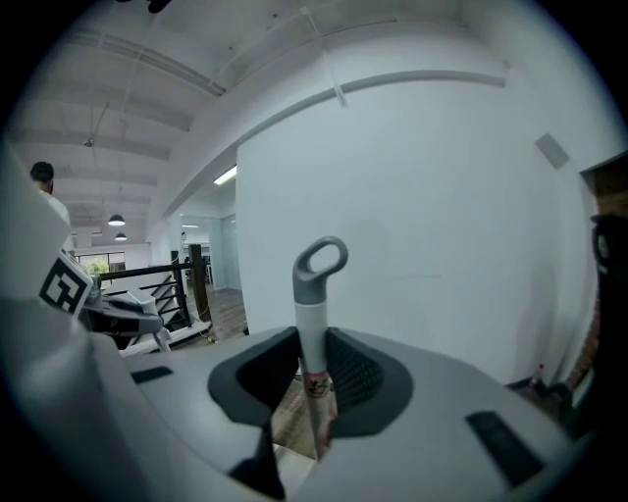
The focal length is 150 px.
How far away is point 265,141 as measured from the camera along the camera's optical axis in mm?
999

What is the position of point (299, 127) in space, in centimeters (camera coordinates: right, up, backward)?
(-10.9, 87.7, -85.8)

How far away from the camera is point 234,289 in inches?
159.35

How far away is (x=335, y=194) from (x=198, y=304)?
7.505 ft

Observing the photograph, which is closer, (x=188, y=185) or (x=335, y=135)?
(x=335, y=135)

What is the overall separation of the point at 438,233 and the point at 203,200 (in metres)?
4.987

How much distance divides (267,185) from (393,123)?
906 millimetres

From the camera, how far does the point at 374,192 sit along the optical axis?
27.40 inches

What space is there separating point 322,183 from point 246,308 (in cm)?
115.2

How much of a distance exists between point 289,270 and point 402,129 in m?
1.062

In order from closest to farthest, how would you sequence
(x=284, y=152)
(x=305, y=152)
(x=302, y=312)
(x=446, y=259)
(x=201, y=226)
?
(x=302, y=312) → (x=446, y=259) → (x=305, y=152) → (x=284, y=152) → (x=201, y=226)

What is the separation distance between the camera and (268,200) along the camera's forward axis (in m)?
1.001

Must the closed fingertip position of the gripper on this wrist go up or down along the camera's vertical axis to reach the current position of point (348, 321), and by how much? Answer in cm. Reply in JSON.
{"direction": "down", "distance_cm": 33.7}

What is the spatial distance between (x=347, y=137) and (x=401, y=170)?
36.9 centimetres

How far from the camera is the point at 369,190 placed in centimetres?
70.6

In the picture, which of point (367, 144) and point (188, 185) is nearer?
point (367, 144)

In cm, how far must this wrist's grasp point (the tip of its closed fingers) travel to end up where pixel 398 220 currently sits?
71.7

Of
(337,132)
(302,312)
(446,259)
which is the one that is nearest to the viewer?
(302,312)

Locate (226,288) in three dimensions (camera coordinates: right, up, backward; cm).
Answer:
(-279.0, -112.8, -417.6)

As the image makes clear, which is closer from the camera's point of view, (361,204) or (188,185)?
(361,204)

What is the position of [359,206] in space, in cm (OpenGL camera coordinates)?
(23.0, 24.1, -73.5)

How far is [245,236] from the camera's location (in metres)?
1.124

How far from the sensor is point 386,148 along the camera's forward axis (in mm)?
645

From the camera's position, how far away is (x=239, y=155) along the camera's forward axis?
1.141 meters

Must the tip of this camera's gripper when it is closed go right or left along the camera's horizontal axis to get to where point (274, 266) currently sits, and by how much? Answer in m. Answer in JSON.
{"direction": "left", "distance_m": 0.279}

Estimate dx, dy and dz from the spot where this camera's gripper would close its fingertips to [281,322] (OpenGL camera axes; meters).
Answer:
(-0.244, -0.457, -0.911)

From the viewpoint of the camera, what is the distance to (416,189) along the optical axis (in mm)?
604
